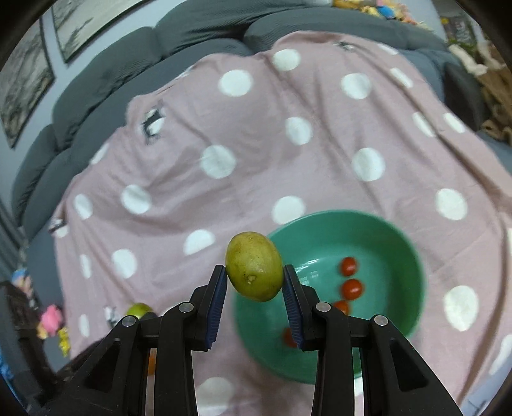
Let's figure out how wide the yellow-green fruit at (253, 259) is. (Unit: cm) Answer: 3.2cm
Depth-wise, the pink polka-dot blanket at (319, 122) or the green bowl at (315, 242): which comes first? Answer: the green bowl
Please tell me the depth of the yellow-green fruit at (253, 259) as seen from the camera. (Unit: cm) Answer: 10.4cm
